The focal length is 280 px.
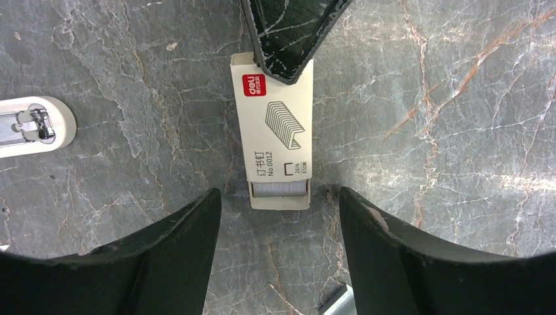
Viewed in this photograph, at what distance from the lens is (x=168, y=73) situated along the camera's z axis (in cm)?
13.8

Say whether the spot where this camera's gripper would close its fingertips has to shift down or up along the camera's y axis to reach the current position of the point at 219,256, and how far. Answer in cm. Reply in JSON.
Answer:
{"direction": "down", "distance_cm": 3.8}

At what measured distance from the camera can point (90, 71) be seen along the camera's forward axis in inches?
5.44

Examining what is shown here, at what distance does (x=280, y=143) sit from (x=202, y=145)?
4.8cm

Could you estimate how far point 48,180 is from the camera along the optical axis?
6.06 inches

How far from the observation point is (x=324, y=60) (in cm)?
13.4

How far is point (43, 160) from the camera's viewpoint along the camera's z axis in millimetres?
151

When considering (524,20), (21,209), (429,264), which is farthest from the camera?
(21,209)

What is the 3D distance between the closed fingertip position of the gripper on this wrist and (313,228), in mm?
29

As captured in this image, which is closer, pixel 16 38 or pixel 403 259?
pixel 403 259

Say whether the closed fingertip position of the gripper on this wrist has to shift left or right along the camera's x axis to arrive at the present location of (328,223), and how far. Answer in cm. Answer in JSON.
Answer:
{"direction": "right", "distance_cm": 2.7}

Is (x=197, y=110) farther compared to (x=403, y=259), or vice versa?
(x=197, y=110)

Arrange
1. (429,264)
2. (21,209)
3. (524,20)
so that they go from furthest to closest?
(21,209) > (524,20) > (429,264)

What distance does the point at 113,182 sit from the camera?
15.3 centimetres

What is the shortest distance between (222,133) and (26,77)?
0.331 feet

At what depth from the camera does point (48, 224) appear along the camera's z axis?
0.161 metres

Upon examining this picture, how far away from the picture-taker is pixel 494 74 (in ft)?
0.439

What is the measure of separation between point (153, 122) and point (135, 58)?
0.104 feet

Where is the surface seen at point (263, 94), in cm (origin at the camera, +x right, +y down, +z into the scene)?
(-0.7, -2.4, 10.7)

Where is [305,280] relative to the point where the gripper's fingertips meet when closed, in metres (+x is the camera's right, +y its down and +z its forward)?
(0.016, 0.053, 0.017)

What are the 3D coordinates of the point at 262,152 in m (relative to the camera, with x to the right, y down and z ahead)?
(-0.009, -0.003, 0.123)

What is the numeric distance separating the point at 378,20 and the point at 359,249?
10.1 centimetres

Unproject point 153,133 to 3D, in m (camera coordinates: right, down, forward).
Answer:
(-0.067, -0.013, 0.146)

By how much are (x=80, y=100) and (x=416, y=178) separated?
177 mm

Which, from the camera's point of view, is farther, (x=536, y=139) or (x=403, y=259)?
(x=536, y=139)

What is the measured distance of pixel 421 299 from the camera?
6.2 centimetres

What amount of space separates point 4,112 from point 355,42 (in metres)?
0.170
